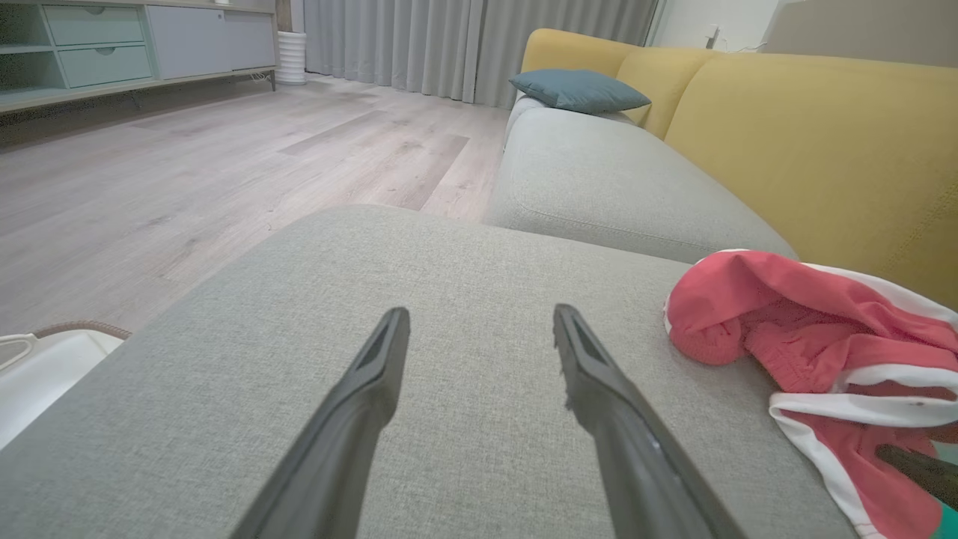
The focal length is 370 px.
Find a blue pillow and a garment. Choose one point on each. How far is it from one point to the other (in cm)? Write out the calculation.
Blue pillow: pixel (576, 90), depth ~ 152.3 cm
Garment: pixel (816, 337), depth ~ 23.6 cm
Difference across the image ~ 87.9 cm
Depth difference = 152.3 - 23.6 = 128.7 cm
Total distance = sqrt(difference across the image**2 + depth difference**2) = sqrt(87.9**2 + 128.7**2) = 155.9 cm
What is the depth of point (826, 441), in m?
0.209
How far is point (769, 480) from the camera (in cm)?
20.4
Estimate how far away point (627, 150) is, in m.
0.951
